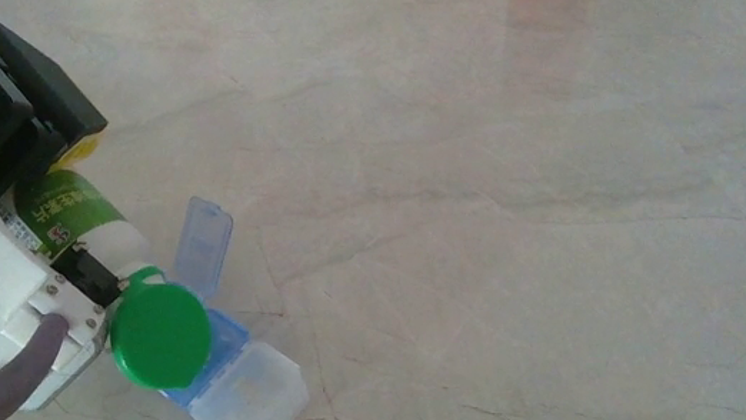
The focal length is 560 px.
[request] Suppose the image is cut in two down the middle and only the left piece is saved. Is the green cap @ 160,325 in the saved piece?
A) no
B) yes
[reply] B) yes
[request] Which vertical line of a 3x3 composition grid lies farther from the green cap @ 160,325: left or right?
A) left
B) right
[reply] B) right
